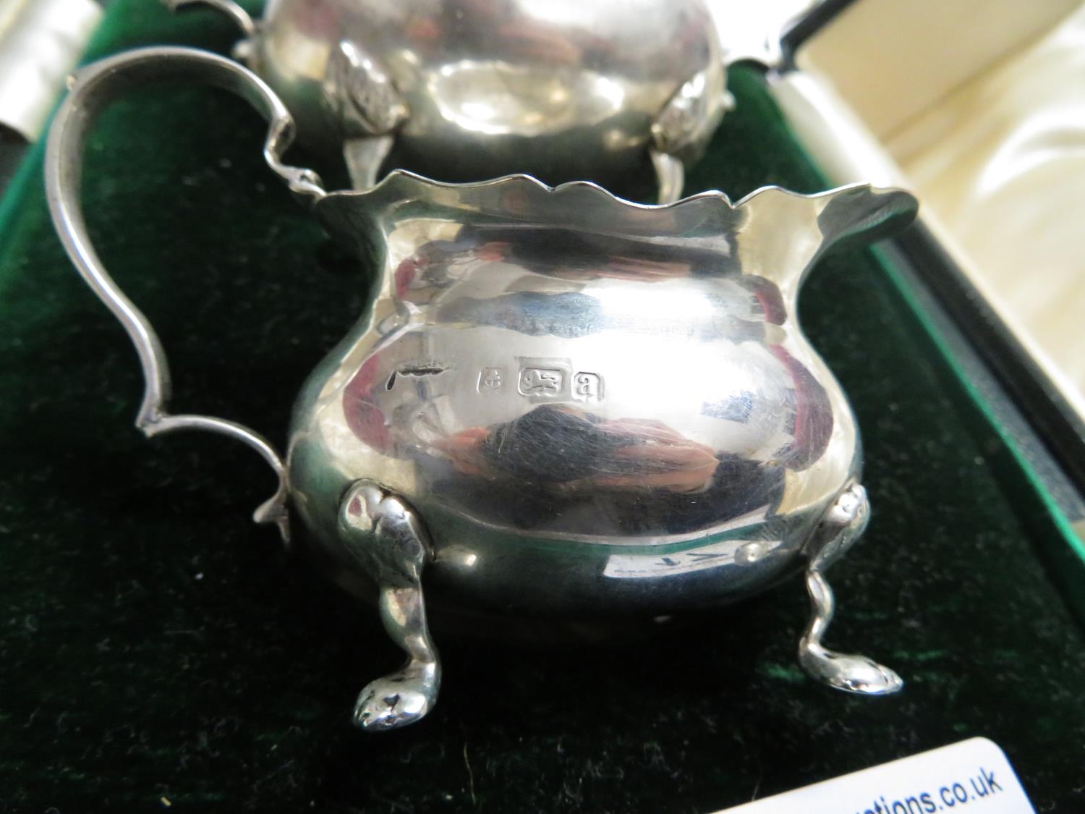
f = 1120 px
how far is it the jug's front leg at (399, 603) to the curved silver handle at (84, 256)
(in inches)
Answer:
2
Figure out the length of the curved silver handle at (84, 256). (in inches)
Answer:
2
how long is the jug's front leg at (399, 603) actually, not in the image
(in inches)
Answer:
1
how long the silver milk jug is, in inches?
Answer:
4
